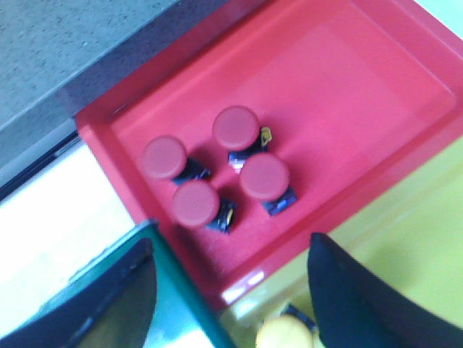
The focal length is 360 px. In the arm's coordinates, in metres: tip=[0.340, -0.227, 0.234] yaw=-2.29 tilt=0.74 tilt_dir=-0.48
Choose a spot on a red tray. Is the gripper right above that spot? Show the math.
Red tray: pixel (347, 95)
Spot straight below the gripper: (285, 283)
Gap right in the image ~ 0.069 m
Gap up in the image ~ 0.168 m
Image right, in the arm's axes = (cos(yaw), sin(yaw)) = (cos(-2.29), sin(-2.29)) = (-0.659, -0.752)
Image up, in the arm's axes = (-sin(yaw), cos(yaw)) = (0.752, -0.659)
Move = gap right * image right + gap up * image up = 0.069 * (-0.659, -0.752) + 0.168 * (0.752, -0.659) = (0.081, -0.163) m
New position = tip + move = (0.340, -0.227) + (0.081, -0.163) = (0.421, -0.390) m
Length of the move = sqrt(0.081**2 + (-0.163)**2) = 0.182 m
Lined up (within 0.02 m)? 0.182 >= 0.02, so no
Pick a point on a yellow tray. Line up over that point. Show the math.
Yellow tray: pixel (405, 232)
Spot straight below the gripper: (285, 283)
Gap right in the image ~ 0.101 m
Gap up in the image ~ 0.039 m
Image right, in the arm's axes = (cos(yaw), sin(yaw)) = (cos(-2.29), sin(-2.29)) = (-0.659, -0.752)
Image up, in the arm's axes = (-sin(yaw), cos(yaw)) = (0.752, -0.659)
Move = gap right * image right + gap up * image up = 0.101 * (-0.659, -0.752) + 0.039 * (0.752, -0.659) = (-0.037, -0.102) m
New position = tip + move = (0.340, -0.227) + (-0.037, -0.102) = (0.303, -0.329) m
Length of the move = sqrt((-0.037)**2 + (-0.102)**2) = 0.109 m
Already lined up (within 0.02 m)? 0.109 >= 0.02, so no
